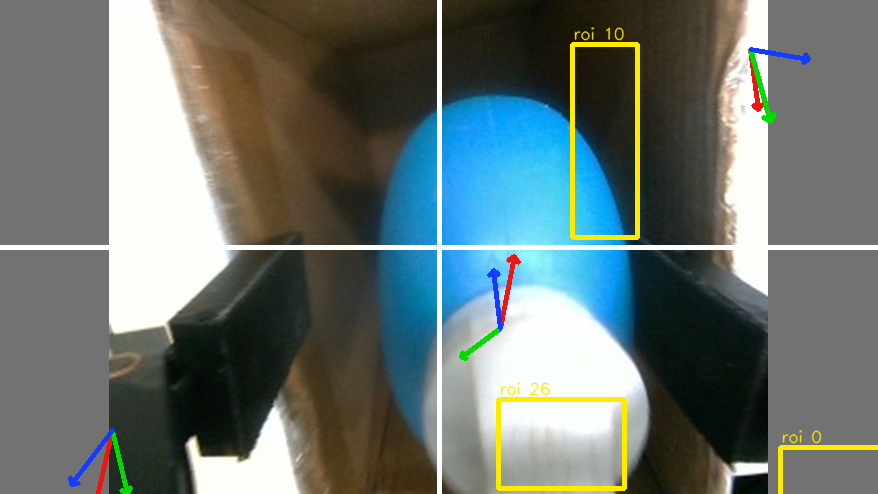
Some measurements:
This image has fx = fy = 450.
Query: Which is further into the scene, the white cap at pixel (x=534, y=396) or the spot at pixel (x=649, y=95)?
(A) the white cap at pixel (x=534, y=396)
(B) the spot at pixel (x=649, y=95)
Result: (B)
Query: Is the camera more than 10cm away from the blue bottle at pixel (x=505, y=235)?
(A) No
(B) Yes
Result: (A)
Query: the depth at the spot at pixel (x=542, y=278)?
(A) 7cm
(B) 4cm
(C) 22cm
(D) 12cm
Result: (A)
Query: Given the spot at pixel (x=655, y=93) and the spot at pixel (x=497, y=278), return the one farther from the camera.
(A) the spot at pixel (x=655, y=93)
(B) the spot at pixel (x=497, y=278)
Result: (A)
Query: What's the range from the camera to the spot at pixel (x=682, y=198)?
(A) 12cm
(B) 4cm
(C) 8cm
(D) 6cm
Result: (C)
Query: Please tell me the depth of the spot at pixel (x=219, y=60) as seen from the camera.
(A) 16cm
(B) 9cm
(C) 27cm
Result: (B)
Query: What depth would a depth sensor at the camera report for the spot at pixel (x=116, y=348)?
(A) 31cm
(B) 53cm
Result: (A)
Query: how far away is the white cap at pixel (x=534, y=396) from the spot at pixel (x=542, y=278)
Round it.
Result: 2cm
